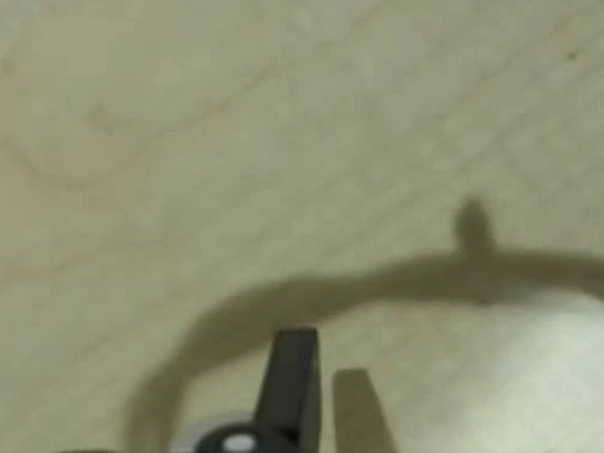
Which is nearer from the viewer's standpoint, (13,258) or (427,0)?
(427,0)

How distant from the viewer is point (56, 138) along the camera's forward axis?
0.617 feet

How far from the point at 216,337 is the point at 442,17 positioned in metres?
0.084

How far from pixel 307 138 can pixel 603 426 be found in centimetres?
9.4

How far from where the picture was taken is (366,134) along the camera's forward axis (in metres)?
0.180

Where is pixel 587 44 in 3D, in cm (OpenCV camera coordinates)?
(5.7, -3.6, 17.1)

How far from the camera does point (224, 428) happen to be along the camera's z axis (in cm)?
11.8

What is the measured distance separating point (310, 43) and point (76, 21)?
0.152 ft

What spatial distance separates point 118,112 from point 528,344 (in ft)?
0.330

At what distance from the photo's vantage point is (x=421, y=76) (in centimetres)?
17.6

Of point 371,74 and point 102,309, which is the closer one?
point 371,74

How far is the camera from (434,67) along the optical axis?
175 millimetres

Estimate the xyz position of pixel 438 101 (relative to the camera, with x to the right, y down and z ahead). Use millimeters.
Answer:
(28, -25, 177)

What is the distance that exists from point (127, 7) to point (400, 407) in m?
0.103

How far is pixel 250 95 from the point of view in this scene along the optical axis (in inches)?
7.13

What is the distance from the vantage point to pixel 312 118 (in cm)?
18.1

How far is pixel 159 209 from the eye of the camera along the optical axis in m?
0.190

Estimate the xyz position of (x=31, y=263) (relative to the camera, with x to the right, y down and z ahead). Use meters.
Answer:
(-0.058, 0.008, 0.196)

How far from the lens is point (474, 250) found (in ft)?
0.606

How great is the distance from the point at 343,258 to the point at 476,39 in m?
0.053
